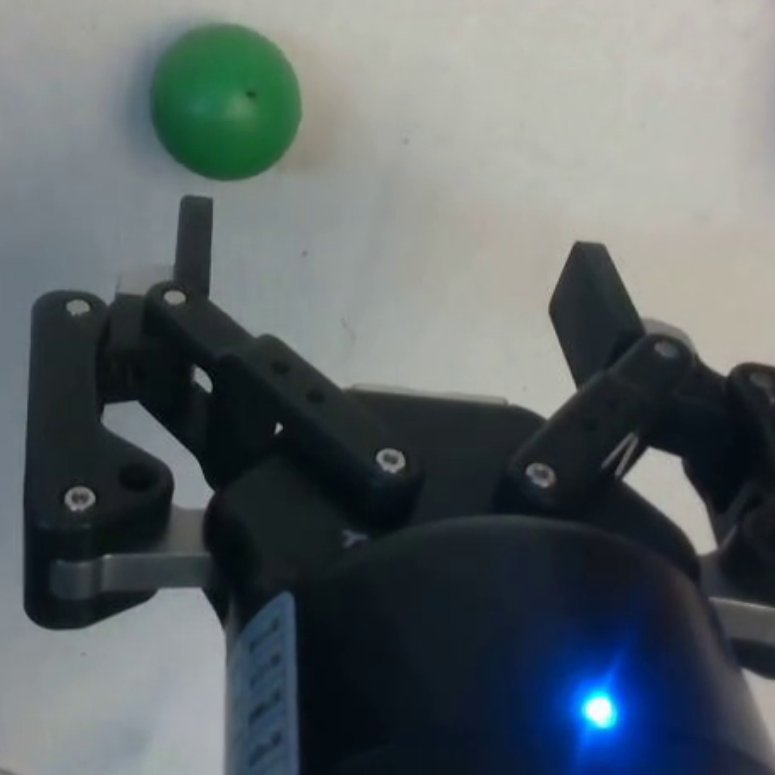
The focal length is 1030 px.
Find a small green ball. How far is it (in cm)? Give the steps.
Position in the image: (225, 99)
Opposite edges: (226, 24), (226, 179)
Size in the image = 179 − 24 = 155 px
Physical size ≈ 4.2 cm
Distance from the camera = focal length × physical size ÷ size in the image = 1030 × 4.2 ÷ 155 = 27.9 cm
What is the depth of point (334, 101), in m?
0.323
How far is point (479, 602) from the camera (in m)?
0.110
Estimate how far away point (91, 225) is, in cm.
35.2
